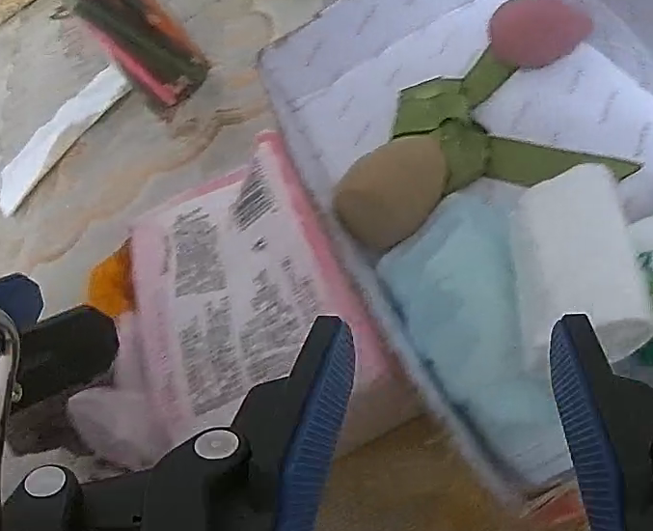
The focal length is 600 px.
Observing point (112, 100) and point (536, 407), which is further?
point (112, 100)

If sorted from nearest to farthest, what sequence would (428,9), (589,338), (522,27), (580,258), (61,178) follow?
1. (589,338)
2. (580,258)
3. (522,27)
4. (428,9)
5. (61,178)

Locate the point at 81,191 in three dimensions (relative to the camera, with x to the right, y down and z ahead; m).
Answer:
(-0.188, -0.049, 0.422)

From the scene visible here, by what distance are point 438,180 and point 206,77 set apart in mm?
239

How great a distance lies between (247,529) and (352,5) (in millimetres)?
309

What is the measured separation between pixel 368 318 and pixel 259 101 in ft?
0.721

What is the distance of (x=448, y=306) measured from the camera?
0.223 meters

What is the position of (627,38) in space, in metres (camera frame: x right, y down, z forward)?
(0.144, -0.109, 0.246)

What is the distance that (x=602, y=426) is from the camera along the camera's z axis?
0.083 m

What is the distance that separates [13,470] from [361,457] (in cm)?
23.2

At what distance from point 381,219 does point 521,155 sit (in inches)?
2.99

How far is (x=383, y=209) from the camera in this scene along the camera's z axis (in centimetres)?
25.4

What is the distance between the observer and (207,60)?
0.430 m

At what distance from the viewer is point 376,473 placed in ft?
0.776

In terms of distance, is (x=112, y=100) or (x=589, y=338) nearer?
(x=589, y=338)

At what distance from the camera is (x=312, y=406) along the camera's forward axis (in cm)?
9.4

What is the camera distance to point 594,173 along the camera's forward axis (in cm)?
20.9

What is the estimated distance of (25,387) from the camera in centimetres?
13.5

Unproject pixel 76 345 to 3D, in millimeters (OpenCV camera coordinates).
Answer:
(-69, 23, 151)

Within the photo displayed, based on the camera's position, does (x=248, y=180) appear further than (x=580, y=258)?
Yes

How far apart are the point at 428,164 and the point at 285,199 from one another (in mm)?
65

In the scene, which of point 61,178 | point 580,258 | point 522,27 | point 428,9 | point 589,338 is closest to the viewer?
point 589,338

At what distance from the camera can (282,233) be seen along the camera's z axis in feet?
0.803
